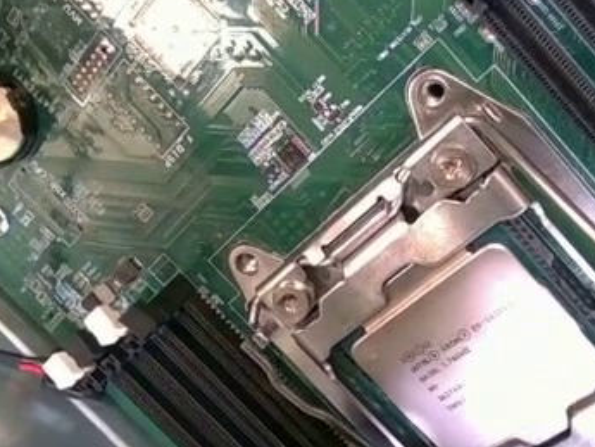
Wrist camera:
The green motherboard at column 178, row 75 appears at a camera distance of 149 millimeters.
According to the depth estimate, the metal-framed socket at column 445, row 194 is 137 millimeters from the camera.
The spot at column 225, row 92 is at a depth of 148 millimeters.
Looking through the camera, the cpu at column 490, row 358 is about 141 millimeters away.
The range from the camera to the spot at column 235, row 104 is 148 millimeters.
